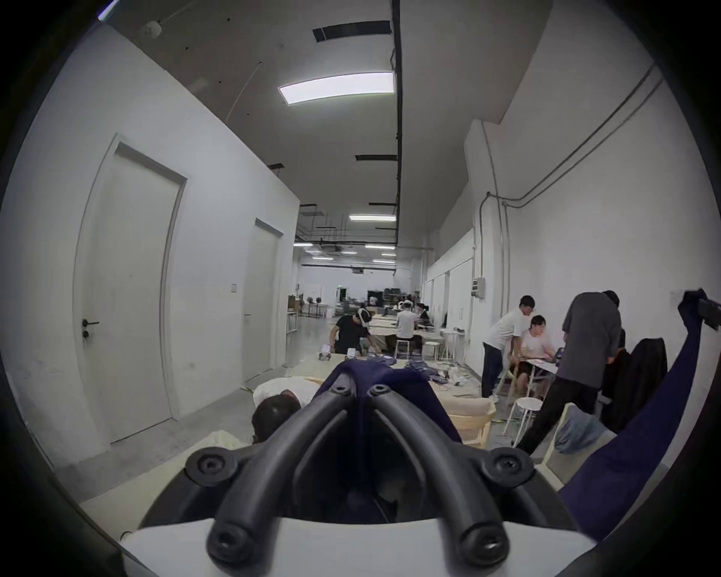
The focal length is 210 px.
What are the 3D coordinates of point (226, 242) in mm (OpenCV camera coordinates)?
(-1485, -516, 2038)

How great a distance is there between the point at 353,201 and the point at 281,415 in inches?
335.84

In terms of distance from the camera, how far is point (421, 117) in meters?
3.543

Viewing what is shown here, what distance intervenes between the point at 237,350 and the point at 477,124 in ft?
19.711

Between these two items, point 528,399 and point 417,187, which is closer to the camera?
point 528,399

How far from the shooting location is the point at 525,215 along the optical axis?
9.484ft

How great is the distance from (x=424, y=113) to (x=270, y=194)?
144.03 inches

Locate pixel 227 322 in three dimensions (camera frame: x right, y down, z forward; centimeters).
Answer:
(-154.2, 38.3, 215.1)

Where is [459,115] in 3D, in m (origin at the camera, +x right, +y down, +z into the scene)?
(2.121, -3.736, 3.260)

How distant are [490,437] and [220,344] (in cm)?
306.6

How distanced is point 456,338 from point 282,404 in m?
4.859

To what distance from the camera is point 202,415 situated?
5.020 ft

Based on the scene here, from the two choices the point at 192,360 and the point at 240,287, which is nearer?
the point at 192,360

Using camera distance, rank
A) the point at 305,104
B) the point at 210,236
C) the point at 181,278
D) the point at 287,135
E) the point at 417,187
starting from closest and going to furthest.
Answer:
the point at 181,278, the point at 210,236, the point at 305,104, the point at 287,135, the point at 417,187

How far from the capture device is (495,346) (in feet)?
7.764

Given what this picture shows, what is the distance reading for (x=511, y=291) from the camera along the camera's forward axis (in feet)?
9.984

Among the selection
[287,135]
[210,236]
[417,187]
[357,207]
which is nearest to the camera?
[210,236]

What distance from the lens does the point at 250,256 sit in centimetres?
259.6

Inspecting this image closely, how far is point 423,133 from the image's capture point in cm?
407.4

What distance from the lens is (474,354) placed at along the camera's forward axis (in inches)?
141.53

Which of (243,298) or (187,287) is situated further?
(243,298)

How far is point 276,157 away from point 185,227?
5.140 meters

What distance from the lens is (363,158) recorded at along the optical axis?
17.599 feet
